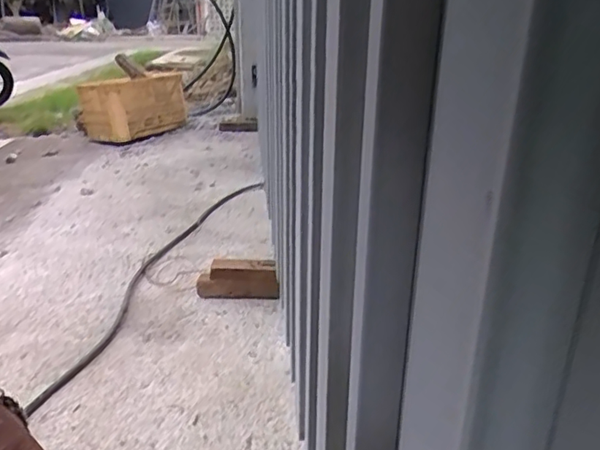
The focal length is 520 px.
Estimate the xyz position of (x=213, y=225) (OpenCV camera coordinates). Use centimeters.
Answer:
(-28.0, 0.1, 168.9)

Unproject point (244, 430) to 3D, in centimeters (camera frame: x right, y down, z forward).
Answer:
(-8.9, 32.8, 83.5)

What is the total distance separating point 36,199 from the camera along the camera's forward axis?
204.4 cm

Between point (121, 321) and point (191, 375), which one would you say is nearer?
point (191, 375)

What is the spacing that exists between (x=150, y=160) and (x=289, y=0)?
3.331 feet

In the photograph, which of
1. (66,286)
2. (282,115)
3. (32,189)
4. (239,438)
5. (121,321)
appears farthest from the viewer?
(282,115)

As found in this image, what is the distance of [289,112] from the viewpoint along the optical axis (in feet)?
7.670

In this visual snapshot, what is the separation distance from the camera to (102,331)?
3.639ft

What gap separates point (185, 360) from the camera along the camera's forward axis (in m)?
1.013

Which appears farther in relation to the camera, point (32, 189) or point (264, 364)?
point (32, 189)

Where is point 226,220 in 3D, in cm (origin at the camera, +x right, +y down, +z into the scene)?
(-25.0, -1.6, 179.5)

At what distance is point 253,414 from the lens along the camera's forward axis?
87.8 centimetres

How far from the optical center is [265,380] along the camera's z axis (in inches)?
38.13

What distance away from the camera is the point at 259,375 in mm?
983

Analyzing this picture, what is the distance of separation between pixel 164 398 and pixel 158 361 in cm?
11.0

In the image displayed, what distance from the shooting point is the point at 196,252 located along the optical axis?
150.2cm

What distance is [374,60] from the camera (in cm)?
23.6

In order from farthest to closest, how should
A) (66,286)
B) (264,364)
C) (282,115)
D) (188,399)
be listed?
(282,115)
(66,286)
(264,364)
(188,399)

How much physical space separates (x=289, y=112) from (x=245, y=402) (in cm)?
165.1

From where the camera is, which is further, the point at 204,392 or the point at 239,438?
the point at 204,392

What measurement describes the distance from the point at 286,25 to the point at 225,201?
1.134 metres

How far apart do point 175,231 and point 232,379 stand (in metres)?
0.757

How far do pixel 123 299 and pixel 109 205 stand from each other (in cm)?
76.2
